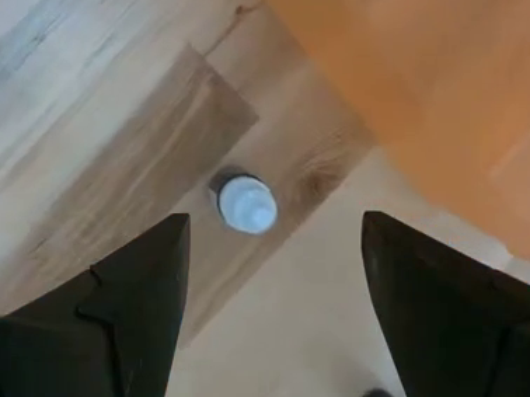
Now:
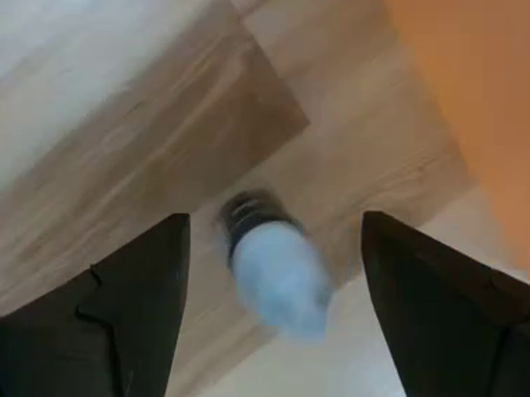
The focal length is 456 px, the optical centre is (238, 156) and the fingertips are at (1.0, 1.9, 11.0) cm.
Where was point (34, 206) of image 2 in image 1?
[87, 199]
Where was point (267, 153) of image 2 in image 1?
[234, 141]
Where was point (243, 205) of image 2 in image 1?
[225, 177]
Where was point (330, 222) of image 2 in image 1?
[284, 179]
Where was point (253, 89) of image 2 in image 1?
[218, 101]
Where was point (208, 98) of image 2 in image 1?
[189, 112]
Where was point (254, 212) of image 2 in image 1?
[232, 180]
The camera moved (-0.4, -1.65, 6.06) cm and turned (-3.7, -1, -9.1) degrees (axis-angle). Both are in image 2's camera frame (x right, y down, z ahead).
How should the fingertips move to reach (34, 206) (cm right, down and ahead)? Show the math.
Same point in image 1: (87, 199)
Lens distortion: small
With the camera's turn undone = (87, 199) rotated by (3.7, 1, 9.1) degrees = (94, 146)
Disparity in x = 94 − 34 = 60 px
Pixels from centre = 94 − 238 = -144 px
Depth = (focal length × move right − pixels from centre × move ahead) / disparity = (456 × (-0.4) − (-144) × 6.06) / 60 = (-182.4 − (-872.64)) / 60 = 690.24 / 60 = 11.5 cm
Right of the camera = (x − centre x) × depth / focal length = (34 − 238) × 11.5 / 456 = -5.1 cm
Down from the camera = (y − centre y) × depth / focal length = (206 − 156) × 11.5 / 456 = 1.3 cm
From the fingertips = (right, down, depth) − fingertips = (-5.1, 1.3, 11.5) − (1.0, 1.9, 11.0) = (-6.1, -0.6, 0.5) cm
Between the fingers? no
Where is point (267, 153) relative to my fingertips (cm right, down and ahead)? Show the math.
Same point in image 1: (234, 141)
Lens distortion: small
With the camera's turn undone = (234, 141) rotated by (3.7, 1, 9.1) degrees = (247, 112)
Disparity in y = 112 − 153 = -41 px
Pixels from centre = 112 − 156 = -44 px
Depth = (focal length × move down − pixels from centre × move ahead) / disparity = (456 × (-1.65) − (-44) × 6.06) / (-41) = (-752.4 − (-266.64)) / (-41) = -485.76 / (-41) = 11.8 cm
Right of the camera = (x − centre x) × depth / focal length = (267 − 238) × 11.8 / 456 = 0.8 cm
Down from the camera = (y − centre y) × depth / focal length = (153 − 156) × 11.8 / 456 = -0.1 cm
From the fingertips = (right, down, depth) − fingertips = (0.8, -0.1, 11.8) − (1.0, 1.9, 11.0) = (-0.2, -2.0, 0.8) cm
Between the fingers? maybe
